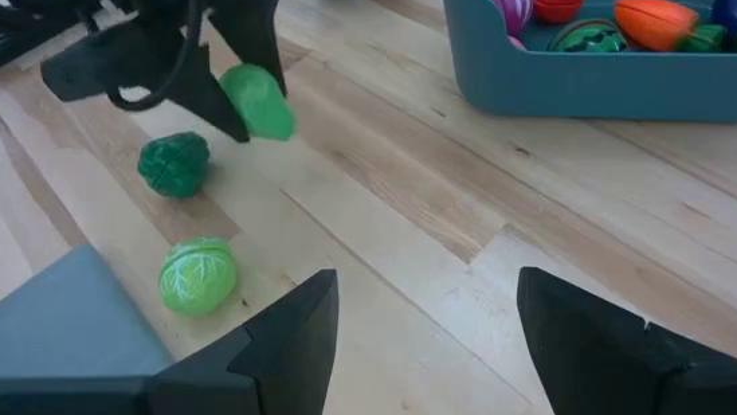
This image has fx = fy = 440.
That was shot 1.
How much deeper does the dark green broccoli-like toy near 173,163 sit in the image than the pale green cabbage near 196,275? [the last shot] 6.0 cm.
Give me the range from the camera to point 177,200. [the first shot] 36.3 cm.
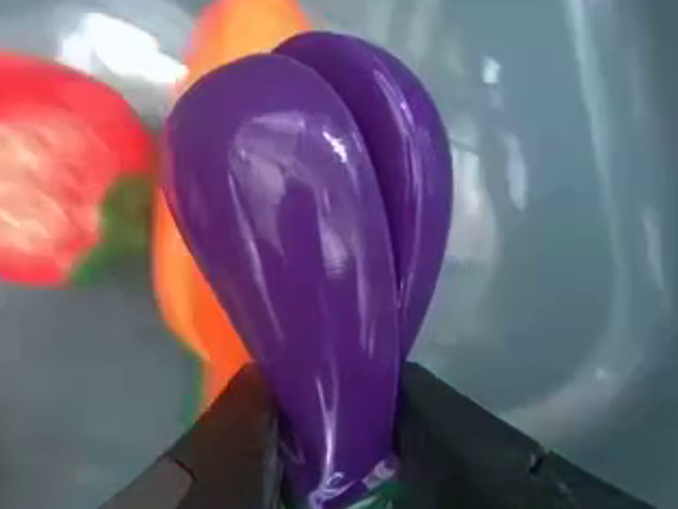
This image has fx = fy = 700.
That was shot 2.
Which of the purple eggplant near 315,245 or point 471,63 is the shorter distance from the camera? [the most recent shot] The purple eggplant near 315,245.
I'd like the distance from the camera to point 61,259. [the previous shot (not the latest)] 33.0 cm.
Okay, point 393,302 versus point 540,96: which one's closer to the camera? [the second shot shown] Point 393,302.
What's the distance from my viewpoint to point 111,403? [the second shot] 16.3 cm.
